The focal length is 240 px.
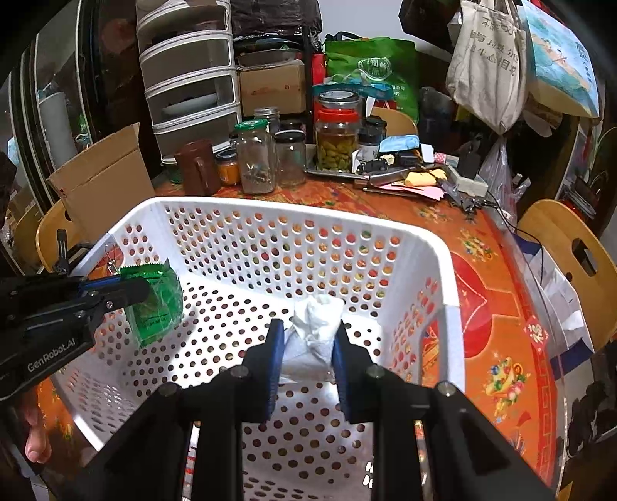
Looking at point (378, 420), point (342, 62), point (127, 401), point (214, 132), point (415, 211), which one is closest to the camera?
point (378, 420)

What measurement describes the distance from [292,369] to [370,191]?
398mm

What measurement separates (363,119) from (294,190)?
0.298 m

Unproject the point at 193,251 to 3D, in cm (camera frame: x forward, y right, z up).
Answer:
(25.8, -13.3, 1.5)

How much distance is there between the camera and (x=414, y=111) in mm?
725

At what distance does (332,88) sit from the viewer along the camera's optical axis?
2.375 feet

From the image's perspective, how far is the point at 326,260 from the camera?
0.685 feet

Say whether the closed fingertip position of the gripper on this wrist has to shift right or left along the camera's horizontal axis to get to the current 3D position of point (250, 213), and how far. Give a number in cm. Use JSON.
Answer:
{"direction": "left", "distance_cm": 4.9}

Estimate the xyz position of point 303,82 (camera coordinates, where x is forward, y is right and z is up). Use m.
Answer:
(0.691, -0.008, 0.681)

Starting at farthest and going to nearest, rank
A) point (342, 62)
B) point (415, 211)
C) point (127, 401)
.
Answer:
point (342, 62), point (415, 211), point (127, 401)

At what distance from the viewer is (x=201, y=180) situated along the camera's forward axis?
0.424 m

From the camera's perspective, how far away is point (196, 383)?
19.0 cm

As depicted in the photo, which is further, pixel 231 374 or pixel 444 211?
pixel 444 211

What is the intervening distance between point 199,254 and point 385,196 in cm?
34.9

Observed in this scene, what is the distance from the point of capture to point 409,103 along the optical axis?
2.305 feet

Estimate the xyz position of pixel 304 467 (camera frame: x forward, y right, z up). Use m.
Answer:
(0.139, -0.001, -0.163)

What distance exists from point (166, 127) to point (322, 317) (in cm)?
56.8

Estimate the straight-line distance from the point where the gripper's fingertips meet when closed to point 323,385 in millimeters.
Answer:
94

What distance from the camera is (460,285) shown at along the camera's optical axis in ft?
0.900

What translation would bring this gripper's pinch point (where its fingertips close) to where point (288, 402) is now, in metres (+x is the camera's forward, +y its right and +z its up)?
(0.051, -0.016, -0.082)

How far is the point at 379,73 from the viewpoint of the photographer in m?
0.638

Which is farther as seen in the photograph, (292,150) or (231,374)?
(292,150)

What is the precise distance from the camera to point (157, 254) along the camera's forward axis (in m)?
0.246

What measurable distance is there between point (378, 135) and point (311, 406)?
54.2 cm

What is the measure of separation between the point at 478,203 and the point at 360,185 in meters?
0.263

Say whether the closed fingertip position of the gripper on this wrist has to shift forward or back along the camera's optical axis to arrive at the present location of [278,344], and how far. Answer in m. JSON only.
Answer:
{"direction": "back", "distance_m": 0.025}

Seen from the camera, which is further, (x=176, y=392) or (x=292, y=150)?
(x=292, y=150)
